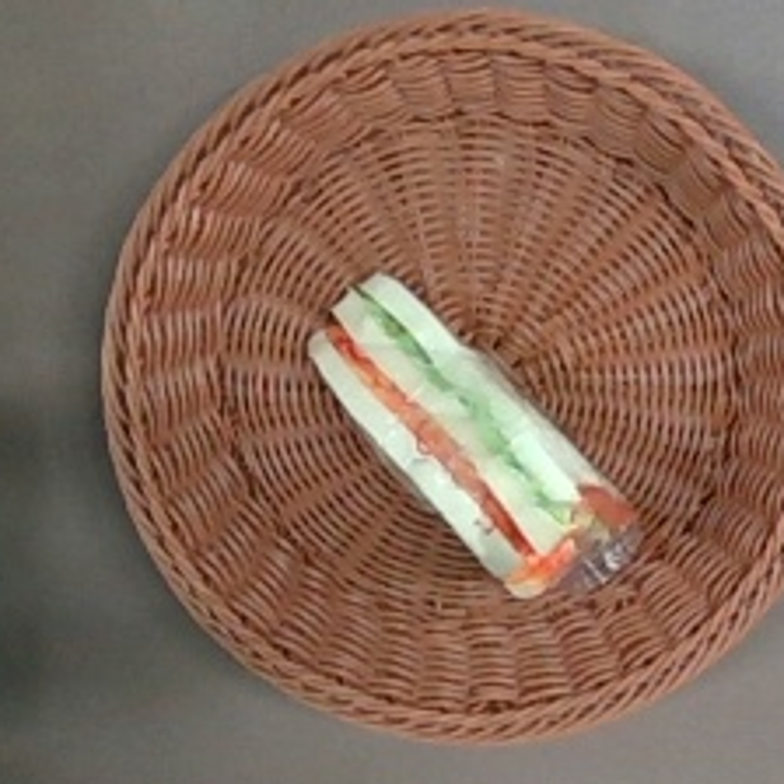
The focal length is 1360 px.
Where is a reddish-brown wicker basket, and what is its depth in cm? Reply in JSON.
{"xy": [586, 215], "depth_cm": 55.6}
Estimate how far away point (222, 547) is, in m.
0.572
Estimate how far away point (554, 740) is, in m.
0.638
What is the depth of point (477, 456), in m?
0.496
